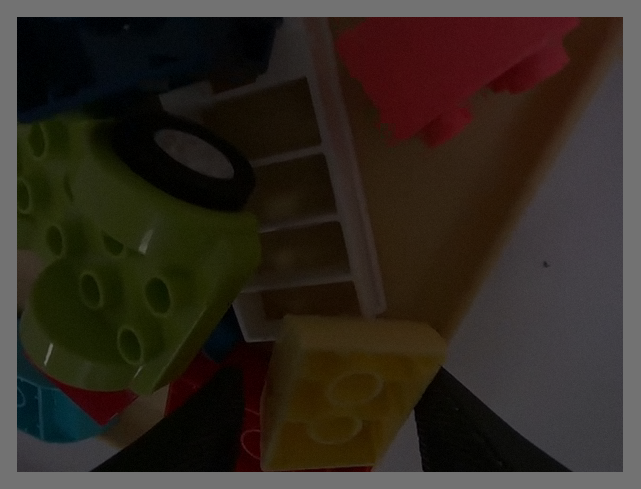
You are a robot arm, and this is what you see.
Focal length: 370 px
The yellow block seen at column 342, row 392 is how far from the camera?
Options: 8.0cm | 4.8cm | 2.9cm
8.0cm

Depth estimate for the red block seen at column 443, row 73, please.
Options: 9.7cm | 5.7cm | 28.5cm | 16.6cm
5.7cm

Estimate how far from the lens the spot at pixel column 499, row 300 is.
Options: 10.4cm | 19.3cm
10.4cm

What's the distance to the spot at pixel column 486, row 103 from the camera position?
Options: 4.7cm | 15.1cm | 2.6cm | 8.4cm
8.4cm

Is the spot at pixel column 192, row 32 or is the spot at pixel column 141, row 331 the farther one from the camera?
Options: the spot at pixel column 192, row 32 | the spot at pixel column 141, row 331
the spot at pixel column 141, row 331

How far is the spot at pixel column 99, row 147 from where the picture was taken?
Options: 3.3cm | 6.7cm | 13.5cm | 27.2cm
6.7cm

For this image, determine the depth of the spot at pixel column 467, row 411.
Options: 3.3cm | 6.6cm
6.6cm

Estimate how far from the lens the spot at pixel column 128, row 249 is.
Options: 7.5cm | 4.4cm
7.5cm

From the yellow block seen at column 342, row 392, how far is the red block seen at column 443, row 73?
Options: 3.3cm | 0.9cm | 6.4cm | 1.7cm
6.4cm

